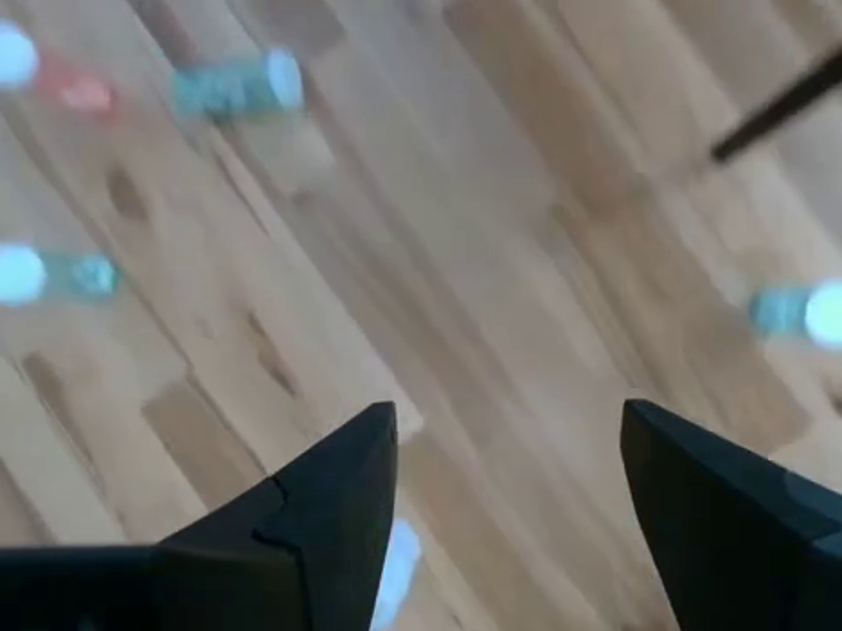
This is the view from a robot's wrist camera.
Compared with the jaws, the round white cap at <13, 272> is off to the left.
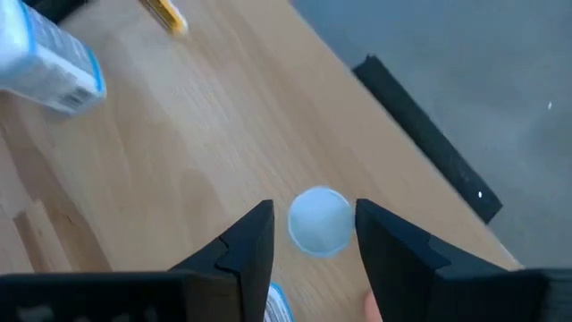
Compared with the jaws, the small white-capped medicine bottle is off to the left.
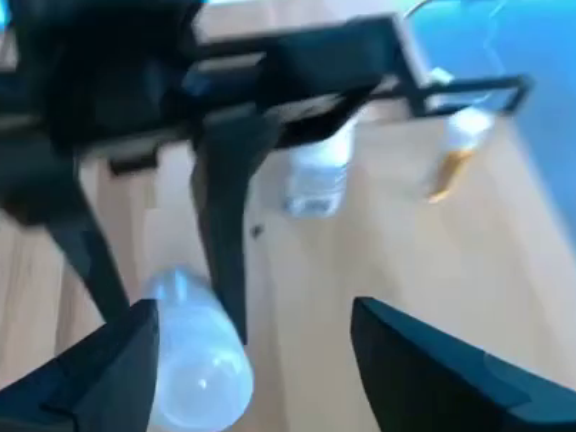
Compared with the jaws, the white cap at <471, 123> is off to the right.
